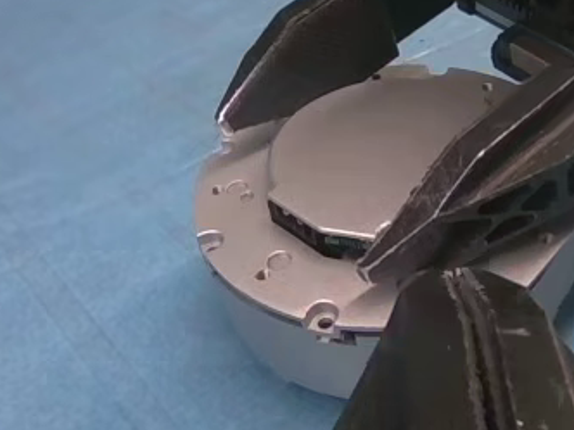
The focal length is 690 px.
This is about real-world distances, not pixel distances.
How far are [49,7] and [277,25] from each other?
25.6cm

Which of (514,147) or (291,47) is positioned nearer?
(514,147)

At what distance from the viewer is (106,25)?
347mm

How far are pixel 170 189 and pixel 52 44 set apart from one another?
5.77 inches

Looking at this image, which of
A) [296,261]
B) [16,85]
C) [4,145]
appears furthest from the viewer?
[16,85]

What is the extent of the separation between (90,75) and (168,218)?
0.12 meters

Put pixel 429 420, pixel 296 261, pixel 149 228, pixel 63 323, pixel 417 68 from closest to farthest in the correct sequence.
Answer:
pixel 429 420
pixel 296 261
pixel 417 68
pixel 63 323
pixel 149 228

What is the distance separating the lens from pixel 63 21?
0.36 m

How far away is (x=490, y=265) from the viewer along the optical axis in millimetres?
130

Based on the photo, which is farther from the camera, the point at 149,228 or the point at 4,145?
the point at 4,145

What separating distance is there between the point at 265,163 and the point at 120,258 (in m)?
0.07

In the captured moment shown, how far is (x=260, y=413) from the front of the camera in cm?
16.0

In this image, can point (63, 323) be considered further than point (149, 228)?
No

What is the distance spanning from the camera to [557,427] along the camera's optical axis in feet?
0.20

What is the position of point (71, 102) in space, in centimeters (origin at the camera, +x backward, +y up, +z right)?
(-29.2, 4.6, -8.7)

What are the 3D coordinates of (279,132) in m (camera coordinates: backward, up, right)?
(-0.167, 0.020, -0.002)

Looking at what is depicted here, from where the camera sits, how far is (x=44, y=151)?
0.27 meters

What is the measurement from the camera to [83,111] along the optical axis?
11.22 inches

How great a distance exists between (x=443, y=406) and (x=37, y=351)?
0.488ft

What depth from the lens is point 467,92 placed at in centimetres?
16.3

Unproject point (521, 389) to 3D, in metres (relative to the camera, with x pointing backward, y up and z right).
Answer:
(-0.065, -0.017, 0.023)

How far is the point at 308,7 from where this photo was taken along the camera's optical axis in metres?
0.16
